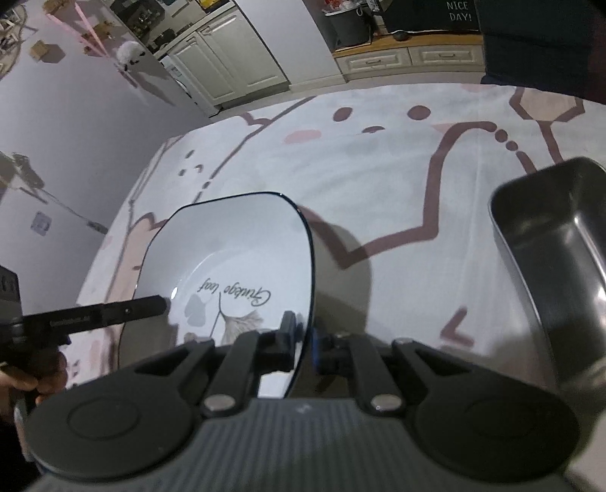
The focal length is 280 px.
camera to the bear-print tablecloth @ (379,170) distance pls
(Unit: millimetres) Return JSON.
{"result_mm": 236}
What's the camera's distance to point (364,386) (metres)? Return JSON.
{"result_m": 0.063}
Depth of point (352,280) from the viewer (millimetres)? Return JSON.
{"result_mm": 201}
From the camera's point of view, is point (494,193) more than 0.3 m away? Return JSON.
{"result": false}
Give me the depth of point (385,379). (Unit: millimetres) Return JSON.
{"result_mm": 65}
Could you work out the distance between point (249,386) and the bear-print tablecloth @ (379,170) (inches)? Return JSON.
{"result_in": 8.6}
